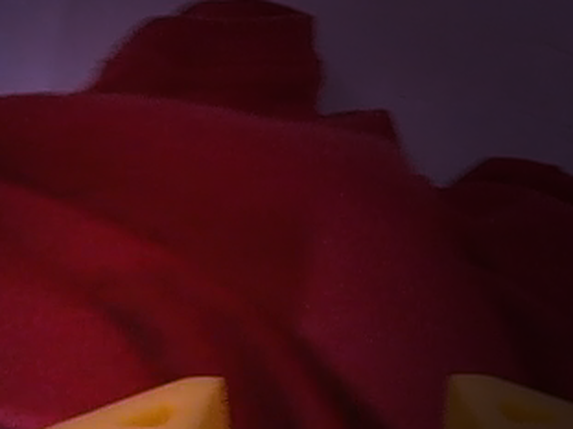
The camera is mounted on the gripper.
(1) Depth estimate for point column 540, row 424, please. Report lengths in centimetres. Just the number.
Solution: 7.7
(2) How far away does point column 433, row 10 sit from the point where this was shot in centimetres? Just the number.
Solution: 31.5
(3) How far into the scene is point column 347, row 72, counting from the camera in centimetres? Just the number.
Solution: 32.0
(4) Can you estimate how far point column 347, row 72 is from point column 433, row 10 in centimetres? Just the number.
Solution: 4.8
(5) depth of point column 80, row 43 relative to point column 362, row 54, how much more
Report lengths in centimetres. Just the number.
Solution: 5.6
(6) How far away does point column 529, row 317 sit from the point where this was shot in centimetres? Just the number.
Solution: 20.4
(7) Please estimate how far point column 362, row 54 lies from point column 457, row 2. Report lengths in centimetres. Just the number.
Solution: 4.8
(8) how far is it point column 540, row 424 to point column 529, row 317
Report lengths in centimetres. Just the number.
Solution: 13.4
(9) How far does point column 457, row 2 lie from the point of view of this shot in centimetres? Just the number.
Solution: 31.2
